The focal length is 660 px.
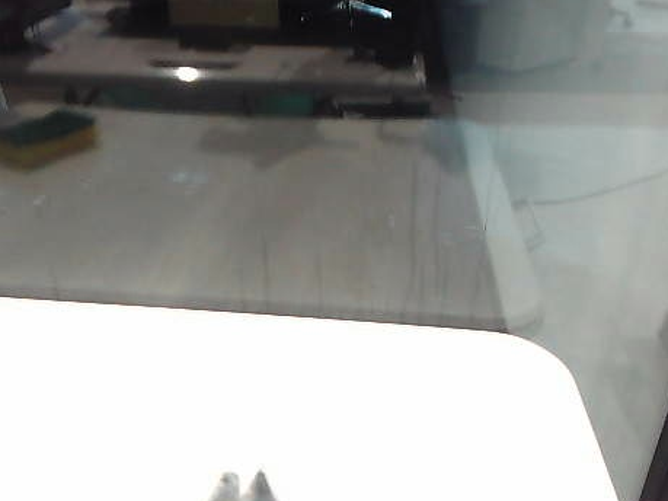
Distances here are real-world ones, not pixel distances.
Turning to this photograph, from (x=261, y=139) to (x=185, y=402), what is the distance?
7.09 inches

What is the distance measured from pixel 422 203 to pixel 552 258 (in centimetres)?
10.5

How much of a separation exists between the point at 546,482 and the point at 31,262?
0.396 meters

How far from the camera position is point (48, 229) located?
19.50 inches

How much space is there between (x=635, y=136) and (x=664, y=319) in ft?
0.498

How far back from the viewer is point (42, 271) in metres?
0.515

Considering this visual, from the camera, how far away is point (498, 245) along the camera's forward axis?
0.485 metres

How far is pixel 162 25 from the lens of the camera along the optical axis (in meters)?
0.413

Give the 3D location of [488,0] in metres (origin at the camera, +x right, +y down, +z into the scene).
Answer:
(0.094, -0.152, 0.401)

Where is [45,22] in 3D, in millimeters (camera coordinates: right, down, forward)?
(-186, -147, 415)

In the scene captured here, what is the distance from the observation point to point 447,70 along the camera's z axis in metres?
0.422

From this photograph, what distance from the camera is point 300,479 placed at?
0.373 meters

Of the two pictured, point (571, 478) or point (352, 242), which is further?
point (352, 242)

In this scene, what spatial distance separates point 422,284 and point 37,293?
305 millimetres

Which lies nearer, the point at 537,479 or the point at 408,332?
the point at 537,479

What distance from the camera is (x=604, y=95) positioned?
0.430m

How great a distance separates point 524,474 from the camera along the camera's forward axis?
0.383 meters

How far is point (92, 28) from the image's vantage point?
16.38 inches

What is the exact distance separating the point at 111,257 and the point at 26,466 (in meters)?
0.176

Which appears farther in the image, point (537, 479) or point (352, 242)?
point (352, 242)

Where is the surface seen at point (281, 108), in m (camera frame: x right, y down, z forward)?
(-0.035, -0.095, 0.438)
